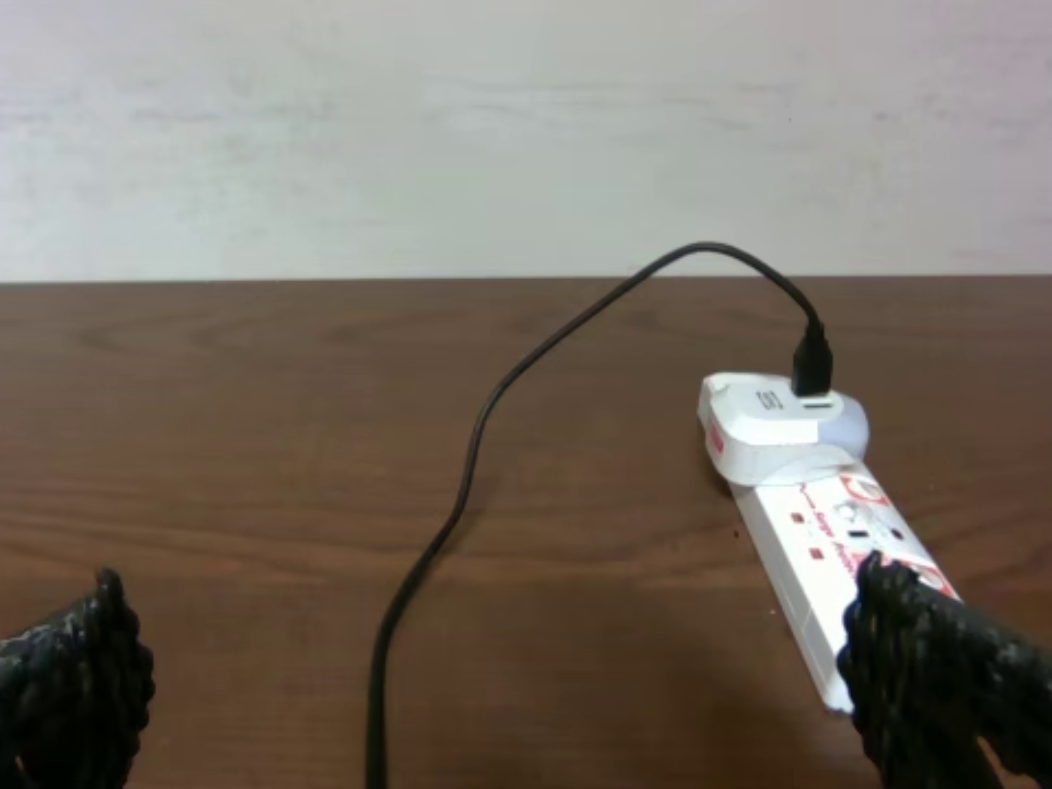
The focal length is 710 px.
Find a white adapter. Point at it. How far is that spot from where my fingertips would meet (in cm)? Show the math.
Where the fingertips would meet: at (478, 652), depth ≈ 9.5 cm
White adapter: at (785, 441), depth ≈ 32.1 cm
Forward = object depth − fingertip depth = 32.1 − 9.5 = 22.6 cm
Right of the fingertips ≈ 13.8 cm
Down from the fingertips ≈ -1.2 cm
Total distance = √(forward² + right² + down²) = √(22.6² + 13.8² + (-1.2)²) = 26.5 cm
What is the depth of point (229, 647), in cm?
29.1
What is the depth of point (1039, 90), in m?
0.522
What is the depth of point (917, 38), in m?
0.508
